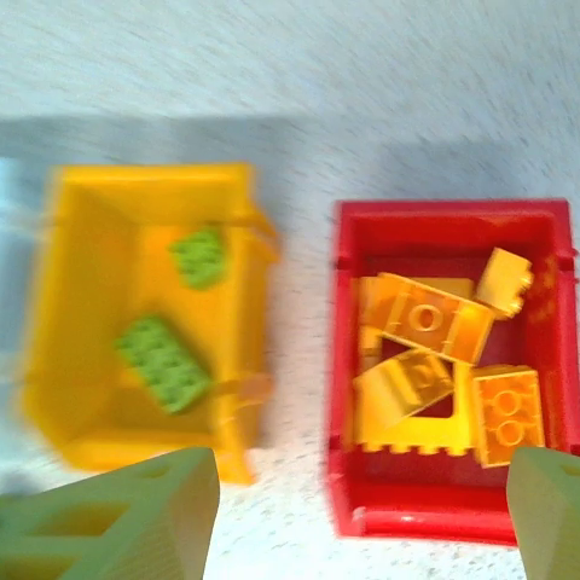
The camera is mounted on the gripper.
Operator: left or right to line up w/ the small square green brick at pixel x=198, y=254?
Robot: left
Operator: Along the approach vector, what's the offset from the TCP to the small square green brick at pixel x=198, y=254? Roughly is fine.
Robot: about 0.22 metres
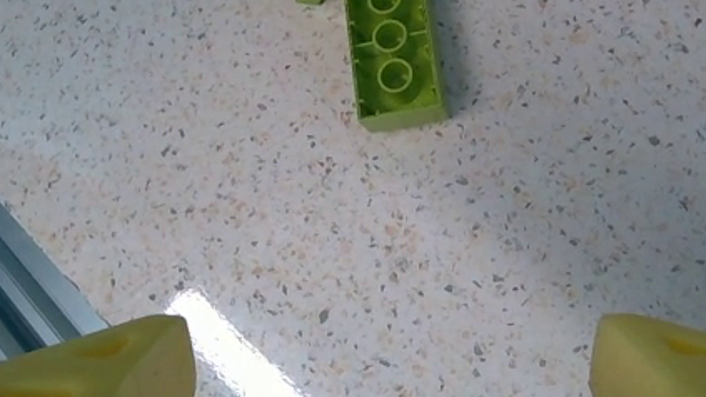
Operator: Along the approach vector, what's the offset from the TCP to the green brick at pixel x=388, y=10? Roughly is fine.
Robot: about 0.17 metres
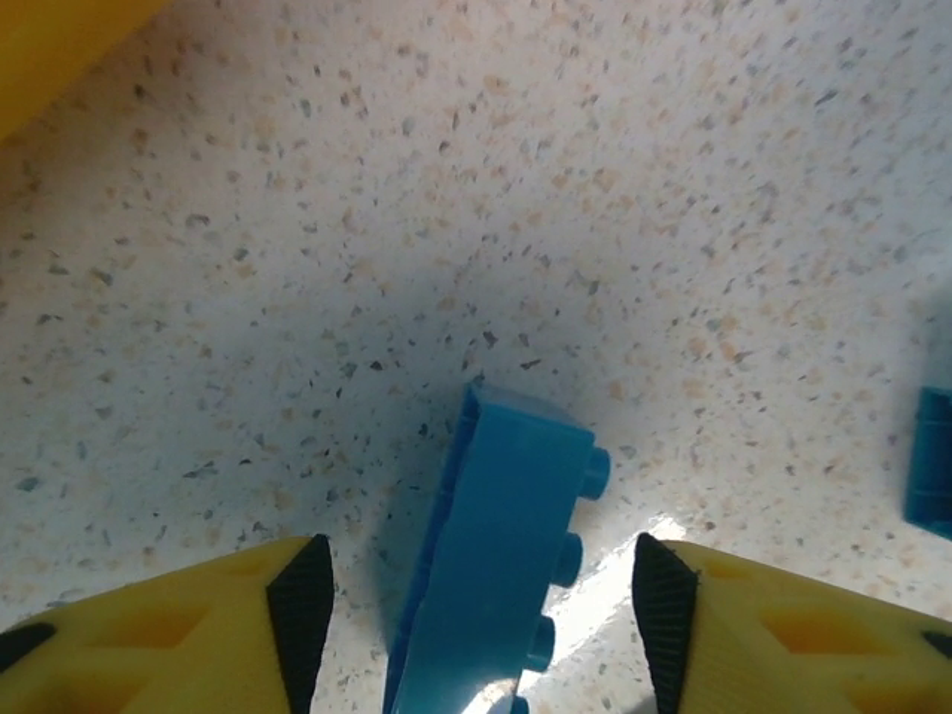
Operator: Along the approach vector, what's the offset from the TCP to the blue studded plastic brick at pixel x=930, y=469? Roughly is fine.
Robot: about 0.04 metres
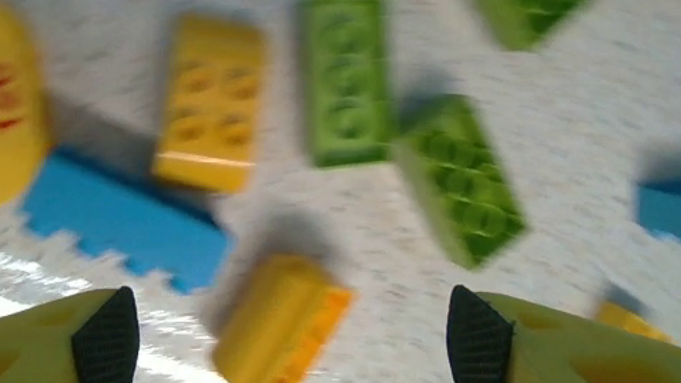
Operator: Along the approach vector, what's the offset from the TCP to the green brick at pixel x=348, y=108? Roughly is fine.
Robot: about 0.12 metres
